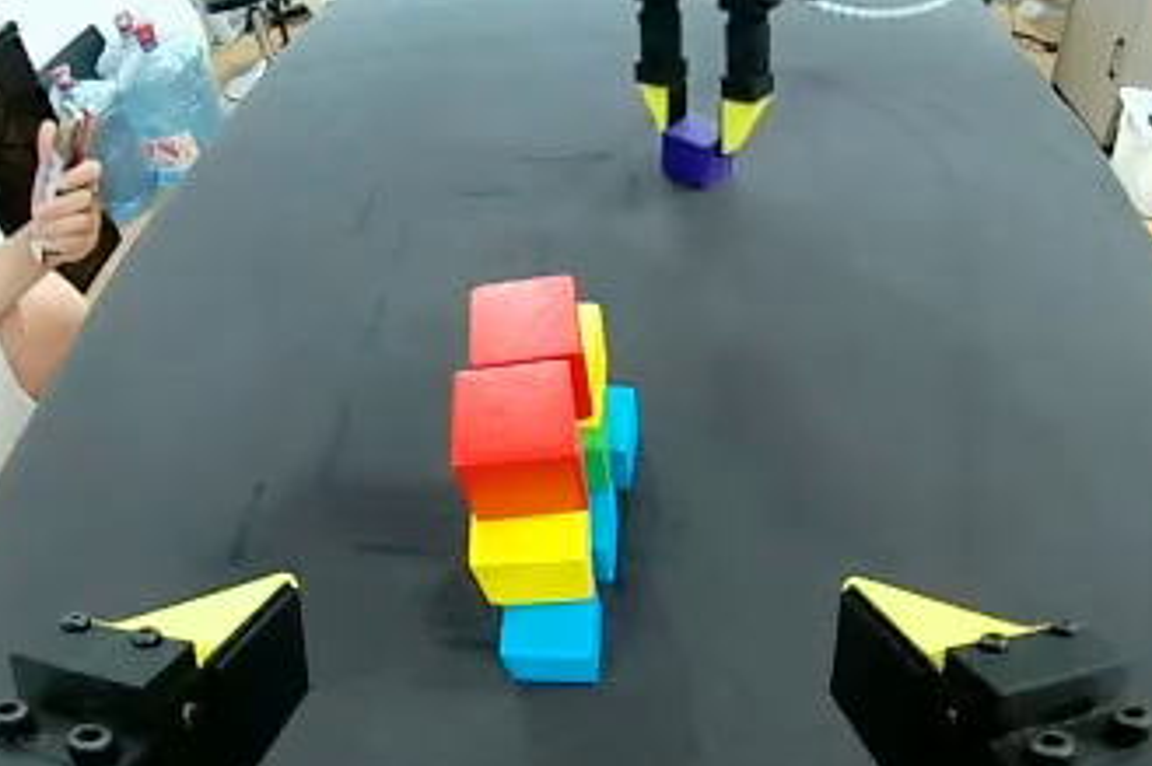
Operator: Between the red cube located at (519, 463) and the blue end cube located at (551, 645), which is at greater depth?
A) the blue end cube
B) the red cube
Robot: A
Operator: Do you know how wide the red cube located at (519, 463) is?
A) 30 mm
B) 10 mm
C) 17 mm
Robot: A
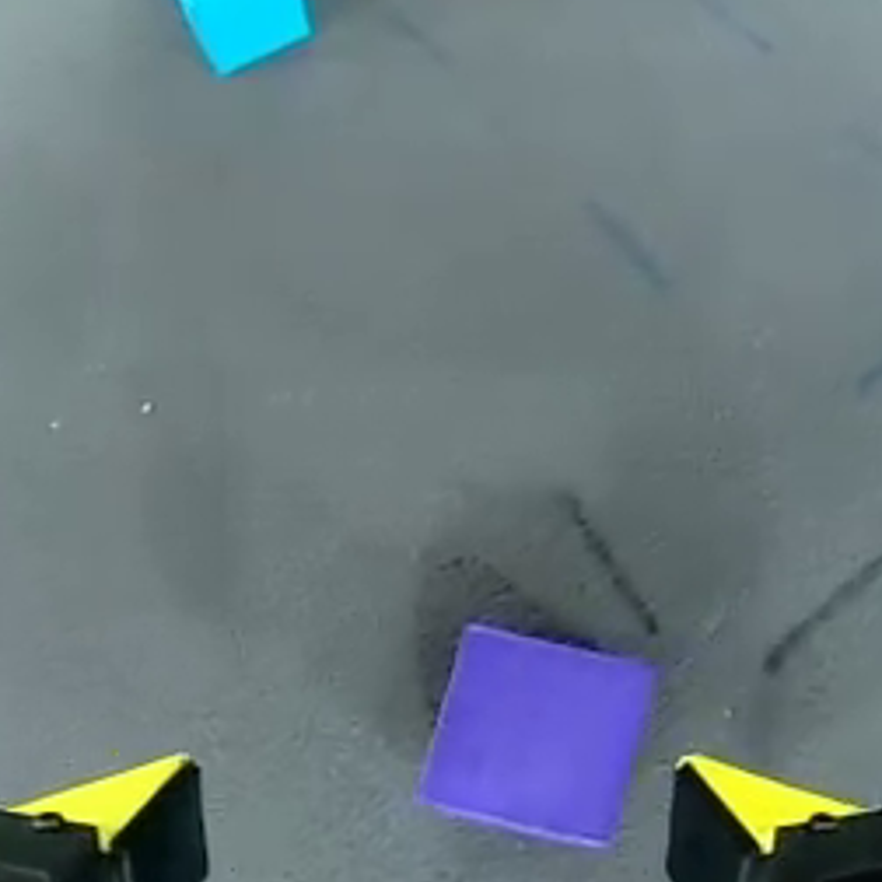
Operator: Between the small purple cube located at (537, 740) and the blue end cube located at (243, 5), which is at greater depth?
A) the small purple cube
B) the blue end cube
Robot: B
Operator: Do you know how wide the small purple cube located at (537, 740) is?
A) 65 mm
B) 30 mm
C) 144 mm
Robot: B
